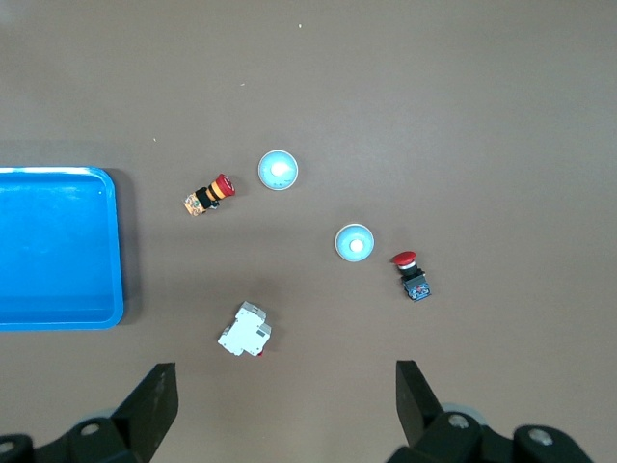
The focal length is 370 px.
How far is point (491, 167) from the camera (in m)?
0.616
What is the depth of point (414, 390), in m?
0.124
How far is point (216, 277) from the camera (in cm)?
63.3
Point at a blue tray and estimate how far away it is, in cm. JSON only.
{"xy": [61, 279], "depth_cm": 63.0}
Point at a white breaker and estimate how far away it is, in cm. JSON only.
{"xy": [247, 335], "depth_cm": 60.7}
